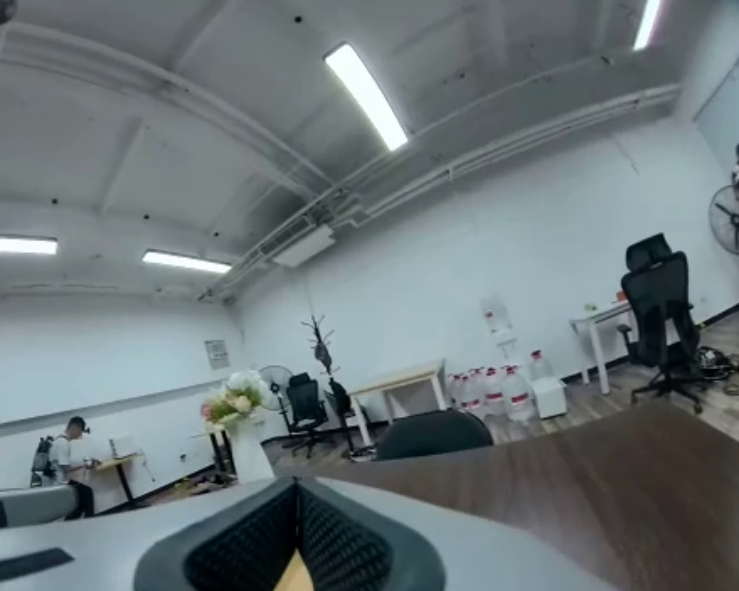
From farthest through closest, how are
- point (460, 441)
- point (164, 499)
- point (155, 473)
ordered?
point (155, 473) > point (164, 499) > point (460, 441)

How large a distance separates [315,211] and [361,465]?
128.36 inches

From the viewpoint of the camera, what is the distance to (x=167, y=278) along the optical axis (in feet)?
10.015

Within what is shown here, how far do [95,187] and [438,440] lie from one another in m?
3.306

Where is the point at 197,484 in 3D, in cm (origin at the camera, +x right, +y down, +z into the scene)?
(-195.3, 219.5, 200.3)

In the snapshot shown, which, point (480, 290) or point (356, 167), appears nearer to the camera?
point (480, 290)

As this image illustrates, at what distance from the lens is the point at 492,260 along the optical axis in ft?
9.930

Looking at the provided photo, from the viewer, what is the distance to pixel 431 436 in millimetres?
798

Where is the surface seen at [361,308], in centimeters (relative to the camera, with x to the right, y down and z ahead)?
(-11.1, 18.5, 358.8)

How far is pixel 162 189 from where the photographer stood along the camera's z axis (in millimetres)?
2115

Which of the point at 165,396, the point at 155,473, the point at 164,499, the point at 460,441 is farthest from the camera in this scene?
the point at 165,396

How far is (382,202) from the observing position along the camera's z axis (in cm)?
309.0

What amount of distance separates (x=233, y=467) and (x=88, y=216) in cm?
358.6

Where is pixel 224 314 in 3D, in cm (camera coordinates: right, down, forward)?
(-264.1, 26.4, 419.4)

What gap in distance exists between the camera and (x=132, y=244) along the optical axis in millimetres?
2285

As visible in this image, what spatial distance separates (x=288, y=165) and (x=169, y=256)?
5.675 ft

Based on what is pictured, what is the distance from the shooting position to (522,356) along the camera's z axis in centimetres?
267.5

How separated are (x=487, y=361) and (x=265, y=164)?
10.562ft

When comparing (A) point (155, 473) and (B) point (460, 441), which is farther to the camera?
(A) point (155, 473)

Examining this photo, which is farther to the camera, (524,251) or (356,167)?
(356,167)

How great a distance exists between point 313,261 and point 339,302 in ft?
2.647

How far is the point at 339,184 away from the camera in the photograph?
8.952 ft

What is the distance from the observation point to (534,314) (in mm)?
2755
